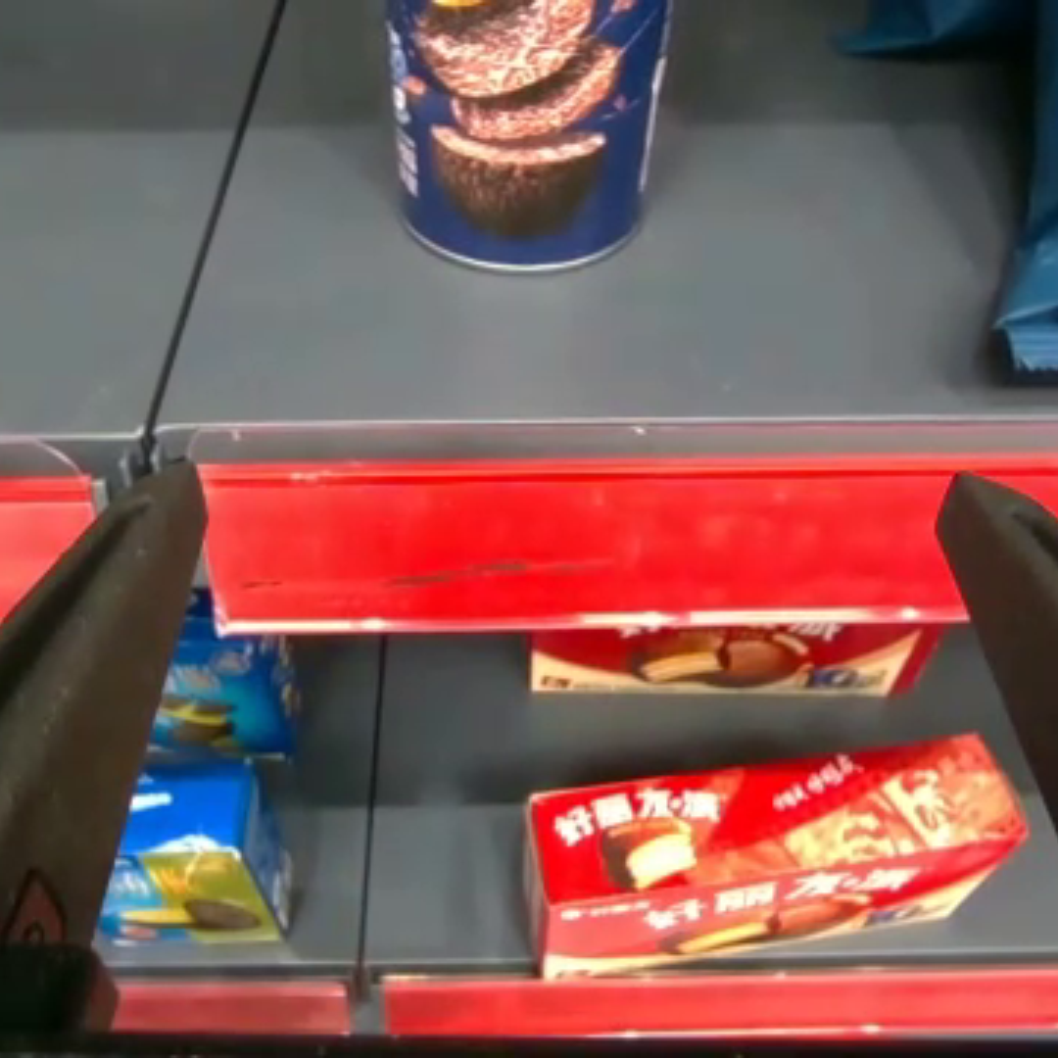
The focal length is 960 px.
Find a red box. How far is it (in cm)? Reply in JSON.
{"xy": [686, 865], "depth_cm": 46.5}
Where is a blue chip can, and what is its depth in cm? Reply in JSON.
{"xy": [524, 74], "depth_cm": 21.0}
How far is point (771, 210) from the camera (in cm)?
25.9
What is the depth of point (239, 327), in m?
0.227
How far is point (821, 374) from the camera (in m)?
0.219
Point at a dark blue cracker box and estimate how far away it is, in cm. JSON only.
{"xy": [204, 865], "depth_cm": 46.8}
